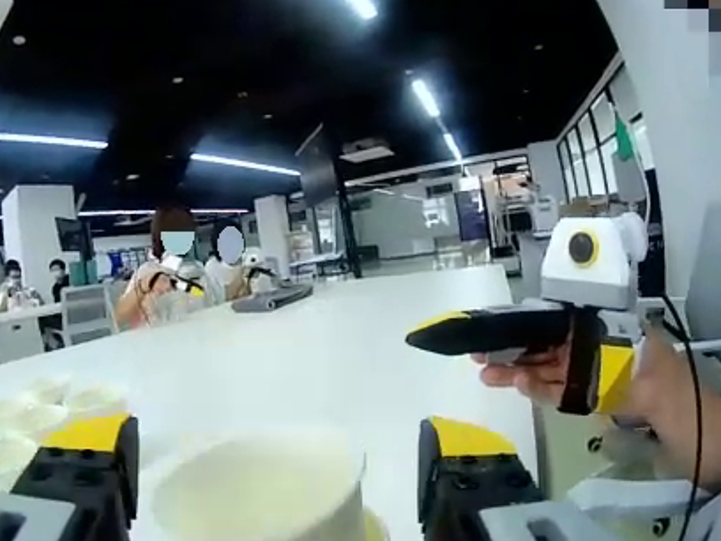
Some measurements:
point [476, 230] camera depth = 6.03 metres.
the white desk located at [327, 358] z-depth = 0.66 metres.
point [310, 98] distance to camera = 3.82 metres.
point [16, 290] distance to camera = 2.52 metres.
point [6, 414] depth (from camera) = 0.22 metres.
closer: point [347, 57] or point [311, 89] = Point [347, 57].
